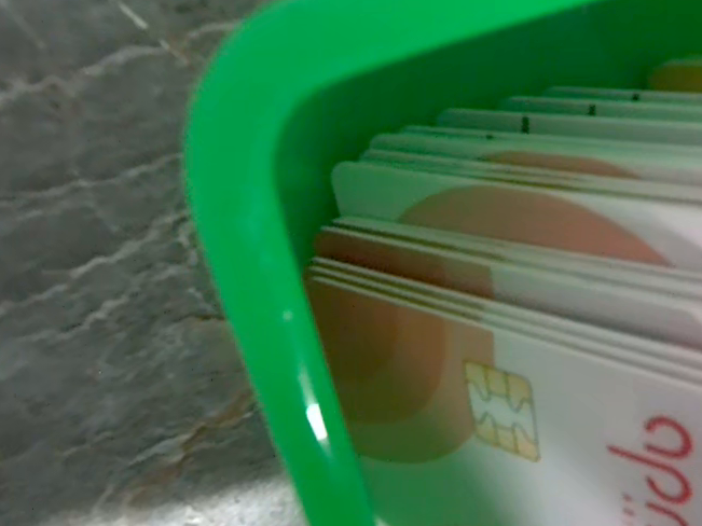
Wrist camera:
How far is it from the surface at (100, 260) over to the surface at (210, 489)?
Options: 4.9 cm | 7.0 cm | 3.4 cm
3.4 cm
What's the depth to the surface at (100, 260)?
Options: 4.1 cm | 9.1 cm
9.1 cm
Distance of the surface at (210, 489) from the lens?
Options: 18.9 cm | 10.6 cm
10.6 cm
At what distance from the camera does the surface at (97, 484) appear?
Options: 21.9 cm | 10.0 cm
10.0 cm
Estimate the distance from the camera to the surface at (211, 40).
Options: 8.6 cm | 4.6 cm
8.6 cm
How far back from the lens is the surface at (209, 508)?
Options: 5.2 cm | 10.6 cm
10.6 cm
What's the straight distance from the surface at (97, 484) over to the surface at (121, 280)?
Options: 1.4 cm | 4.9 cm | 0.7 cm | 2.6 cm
2.6 cm
